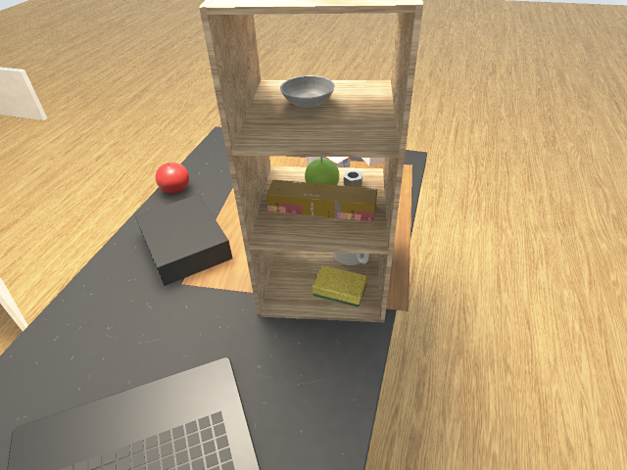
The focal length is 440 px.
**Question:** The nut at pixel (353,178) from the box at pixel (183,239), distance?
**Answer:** 0.366 meters

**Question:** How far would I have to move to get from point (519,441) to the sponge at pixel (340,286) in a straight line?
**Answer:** 0.825 meters

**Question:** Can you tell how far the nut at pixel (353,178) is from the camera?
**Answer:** 0.783 meters

